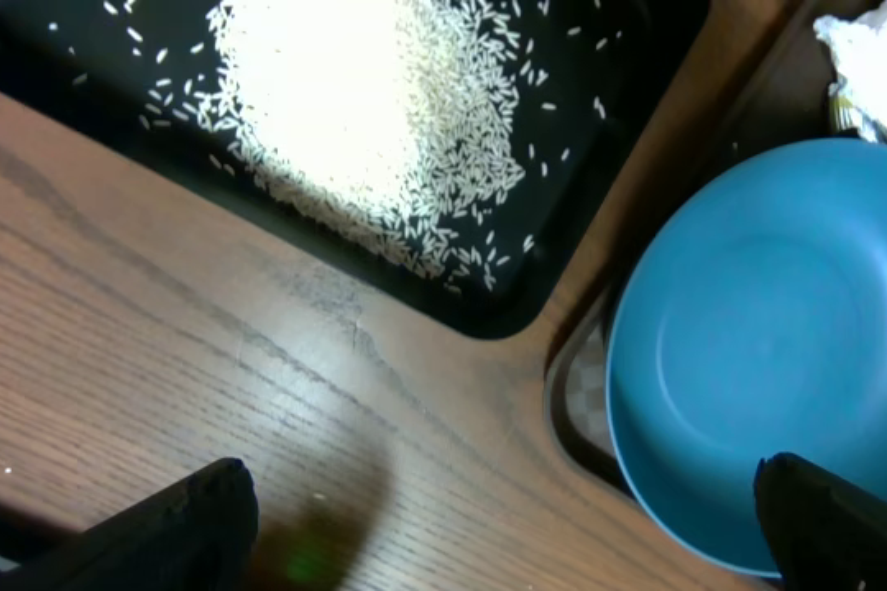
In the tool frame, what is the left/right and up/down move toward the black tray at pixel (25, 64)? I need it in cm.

left by 19.9 cm; up by 6.2 cm

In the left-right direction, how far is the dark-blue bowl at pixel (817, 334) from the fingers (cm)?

right by 17.0 cm

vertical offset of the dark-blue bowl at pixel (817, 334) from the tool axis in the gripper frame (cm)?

down by 7.1 cm

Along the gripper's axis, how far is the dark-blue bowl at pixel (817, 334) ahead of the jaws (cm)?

17.7 cm

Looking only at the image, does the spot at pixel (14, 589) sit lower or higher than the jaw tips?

lower

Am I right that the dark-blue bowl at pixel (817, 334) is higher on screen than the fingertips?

yes

